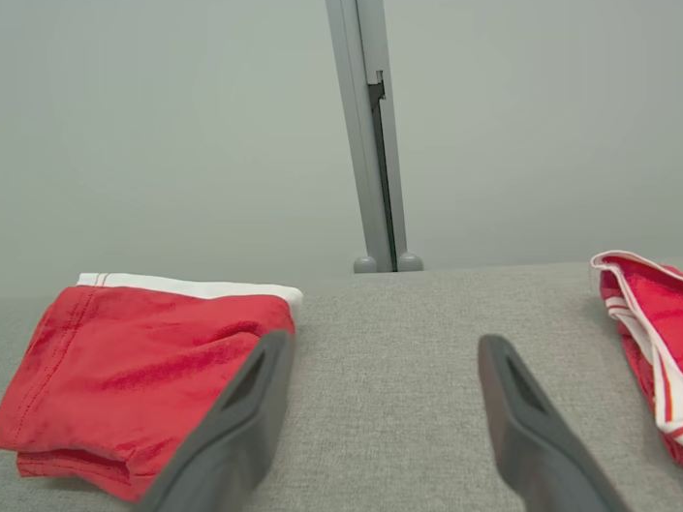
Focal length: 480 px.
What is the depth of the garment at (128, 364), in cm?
27.7
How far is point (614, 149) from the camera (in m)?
0.613
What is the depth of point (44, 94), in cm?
66.9
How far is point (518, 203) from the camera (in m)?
0.672
